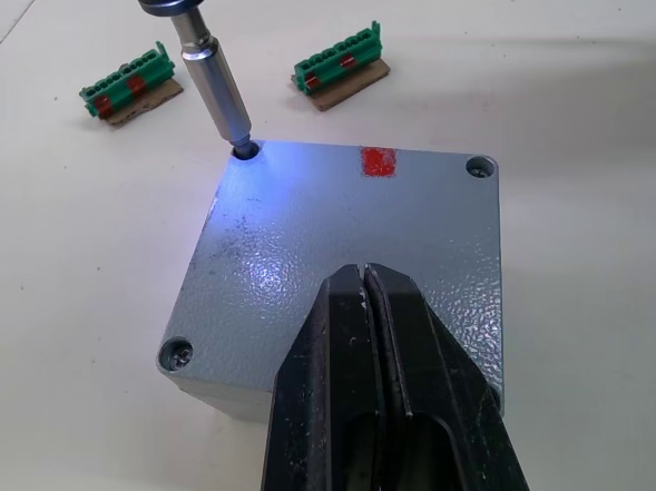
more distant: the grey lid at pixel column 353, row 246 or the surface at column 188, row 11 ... grey lid at pixel column 353, row 246
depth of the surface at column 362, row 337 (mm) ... 68
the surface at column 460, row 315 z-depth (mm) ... 99
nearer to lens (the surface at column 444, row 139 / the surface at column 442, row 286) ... surface at column 442, row 286
